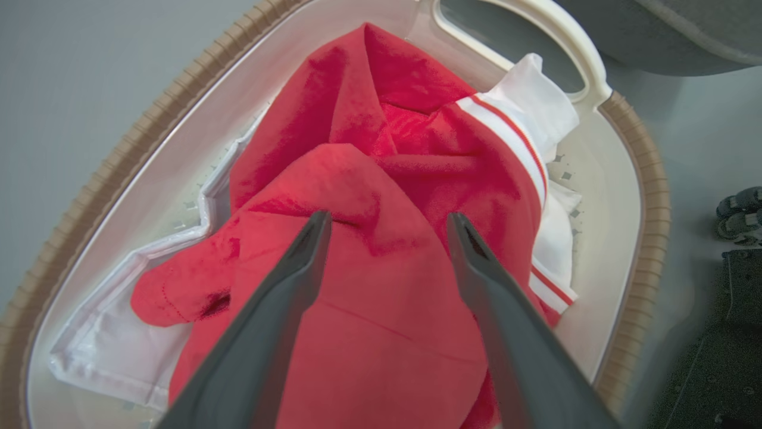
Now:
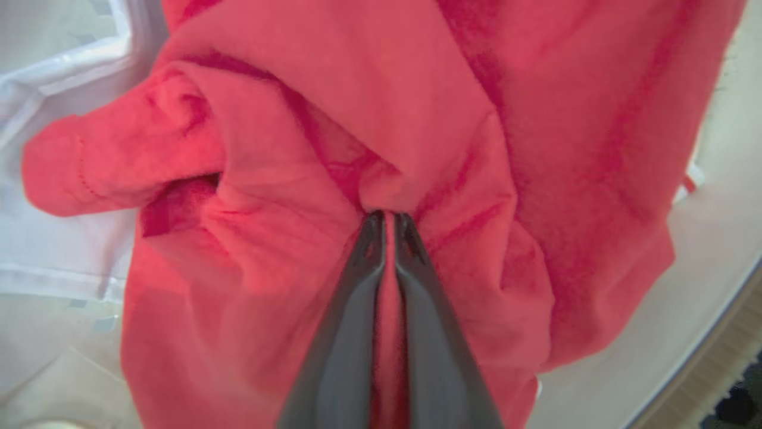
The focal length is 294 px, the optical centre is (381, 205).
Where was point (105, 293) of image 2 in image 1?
[149, 399]
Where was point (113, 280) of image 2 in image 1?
[157, 388]
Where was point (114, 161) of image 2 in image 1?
[191, 304]
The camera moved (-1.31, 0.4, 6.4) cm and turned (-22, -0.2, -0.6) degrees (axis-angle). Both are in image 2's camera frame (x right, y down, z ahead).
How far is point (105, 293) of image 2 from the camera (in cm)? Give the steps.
In image 1: (149, 399)
Lens distortion: too large to triangulate
Depth by eye: about 10.9 cm
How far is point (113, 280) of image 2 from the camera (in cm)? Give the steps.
In image 1: (157, 388)
Lens distortion: too large to triangulate
Depth by eye: about 10.8 cm
